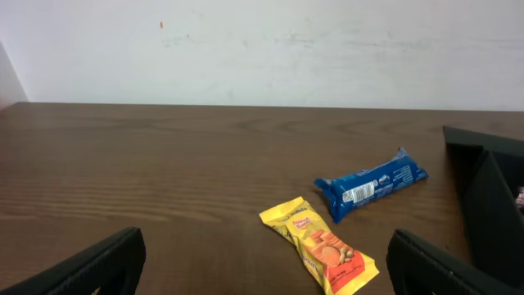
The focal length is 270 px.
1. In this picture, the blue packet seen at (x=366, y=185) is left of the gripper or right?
Right.
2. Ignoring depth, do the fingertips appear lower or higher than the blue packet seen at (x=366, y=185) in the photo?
Lower.
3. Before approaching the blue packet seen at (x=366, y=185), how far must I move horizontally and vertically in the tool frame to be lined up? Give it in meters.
Right by 0.126 m; down by 0.112 m.
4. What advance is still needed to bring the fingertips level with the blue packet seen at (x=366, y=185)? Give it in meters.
0.202 m.
